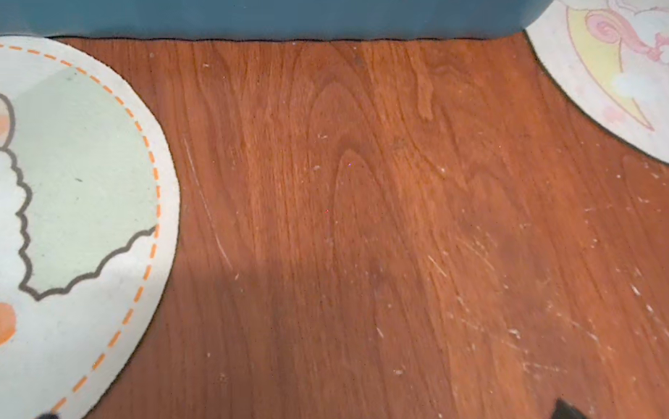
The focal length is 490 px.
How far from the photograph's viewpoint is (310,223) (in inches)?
7.93

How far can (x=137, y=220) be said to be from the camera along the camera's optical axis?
18.6 centimetres

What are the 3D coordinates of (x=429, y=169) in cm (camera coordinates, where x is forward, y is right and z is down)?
(22.4, 4.3, -1.8)

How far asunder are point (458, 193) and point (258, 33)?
4.57 inches

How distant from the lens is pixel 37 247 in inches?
6.92

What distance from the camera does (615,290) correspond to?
218 millimetres

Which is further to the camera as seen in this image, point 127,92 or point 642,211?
point 642,211

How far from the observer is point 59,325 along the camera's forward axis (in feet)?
0.551

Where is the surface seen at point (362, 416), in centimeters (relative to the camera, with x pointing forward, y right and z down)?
(17.8, 0.9, 6.5)

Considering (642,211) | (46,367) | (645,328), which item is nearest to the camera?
(46,367)

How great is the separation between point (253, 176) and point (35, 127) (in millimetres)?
92

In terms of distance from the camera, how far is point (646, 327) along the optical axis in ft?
0.703

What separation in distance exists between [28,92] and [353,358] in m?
0.168

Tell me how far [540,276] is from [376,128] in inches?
3.58

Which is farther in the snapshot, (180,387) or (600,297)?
(600,297)

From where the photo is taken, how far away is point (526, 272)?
0.698 feet

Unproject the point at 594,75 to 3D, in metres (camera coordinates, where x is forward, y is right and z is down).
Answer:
(0.270, 0.143, -0.070)

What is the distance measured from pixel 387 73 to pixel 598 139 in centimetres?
11.2

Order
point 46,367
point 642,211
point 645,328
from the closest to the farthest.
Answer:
point 46,367, point 645,328, point 642,211

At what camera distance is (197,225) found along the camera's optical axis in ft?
0.630

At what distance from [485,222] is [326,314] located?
0.081m

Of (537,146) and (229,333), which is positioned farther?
(537,146)

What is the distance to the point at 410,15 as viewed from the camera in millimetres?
229
